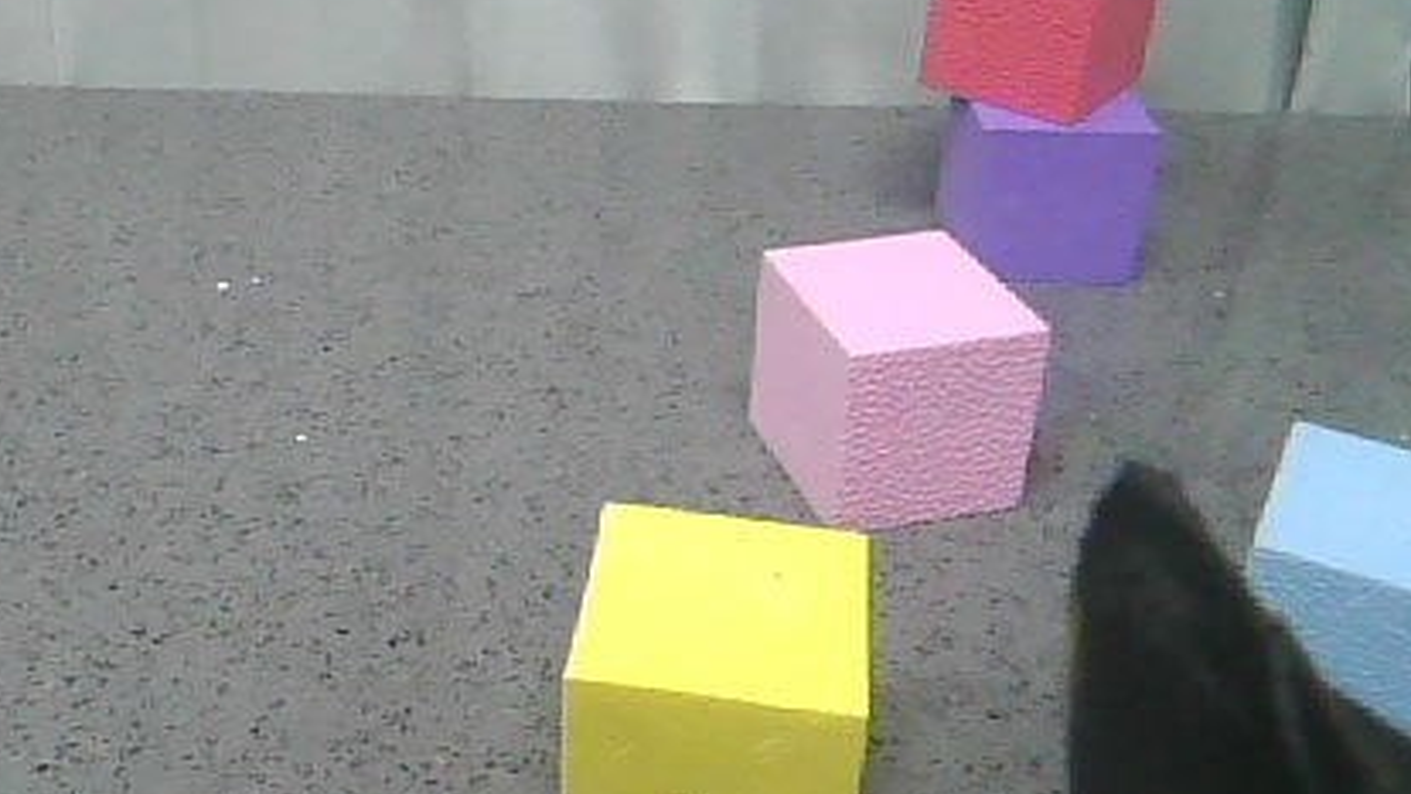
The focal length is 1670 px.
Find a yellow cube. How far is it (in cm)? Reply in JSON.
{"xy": [717, 686], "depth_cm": 32.8}
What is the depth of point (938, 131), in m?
0.731
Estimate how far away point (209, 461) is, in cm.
50.1
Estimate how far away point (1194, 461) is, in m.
0.510
